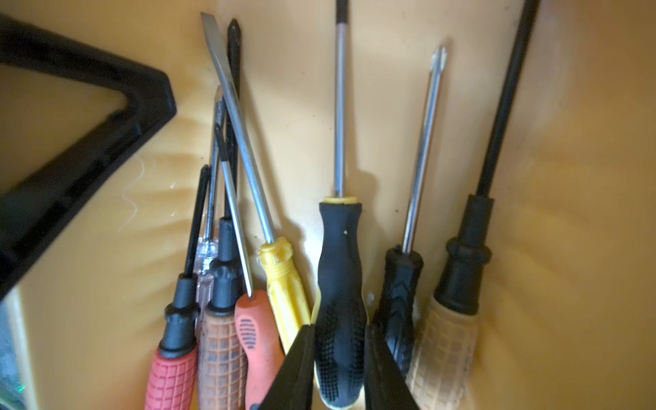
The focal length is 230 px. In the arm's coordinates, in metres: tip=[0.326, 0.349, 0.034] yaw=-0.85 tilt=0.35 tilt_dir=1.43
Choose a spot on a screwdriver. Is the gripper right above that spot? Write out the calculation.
Screwdriver: at (445, 343)
Where the gripper would land: (332, 337)
Error right in the image ≈ 0.044 m
Error up in the image ≈ 0.001 m
Image right, in the arm's axes = (cos(yaw), sin(yaw)) = (cos(-0.85), sin(-0.85)) = (0.660, -0.751)
Image up, in the arm's axes = (-sin(yaw), cos(yaw)) = (0.751, 0.660)
Move = error right × image right + error up × image up = 0.044 × (0.660, -0.751) + 0.001 × (0.751, 0.660) = (0.030, -0.032) m
Goal = tip + move = (0.326, 0.349) + (0.030, -0.032) = (0.356, 0.317) m
Length of the move = √(0.030² + (-0.032)²) = 0.044 m
Lined up (within 0.02 m)? 0.044 ≥ 0.02, so no
